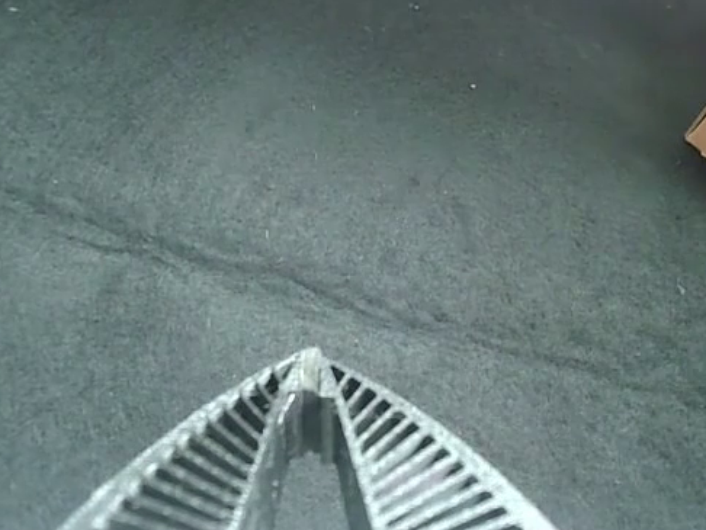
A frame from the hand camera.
> What's the as-the-crow-flies distance from the spot at pixel 568,48 to the spot at pixel 25,352, in centimetres? Roughly is fine. Write numbers in words.
Twenty-six centimetres
> What's the z-distance of the spot at pixel 568,48 from the camera, in centimetres? Roughly is fine. Write numbers in words.
Thirty-one centimetres
> Which is the more faraway one, the spot at pixel 25,352 or the spot at pixel 42,26?
The spot at pixel 42,26
